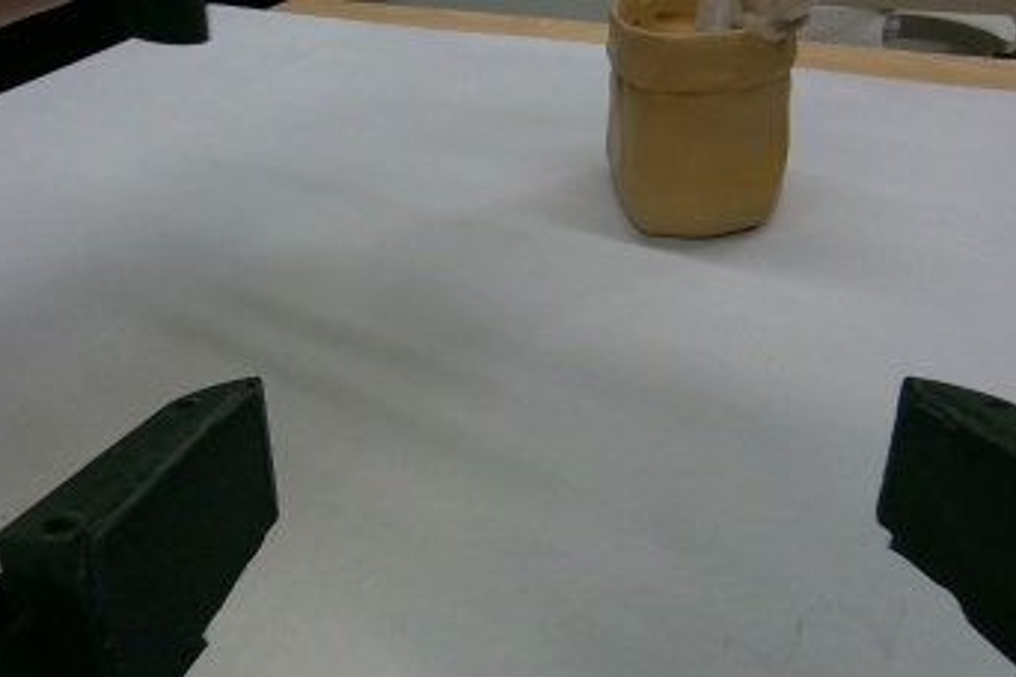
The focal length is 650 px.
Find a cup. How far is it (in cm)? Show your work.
Location: (699, 141)
Endpoints: (610, 118), (788, 118)
Size in pixels = 788 - 610 = 178 px
Real size ≈ 6.4 cm
Depth = focal length * real size / size in pixels = 650 * 6.4 / 178 = 23.4 cm
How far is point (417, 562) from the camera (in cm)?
17.1
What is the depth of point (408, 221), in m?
0.291
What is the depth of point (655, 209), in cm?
25.0
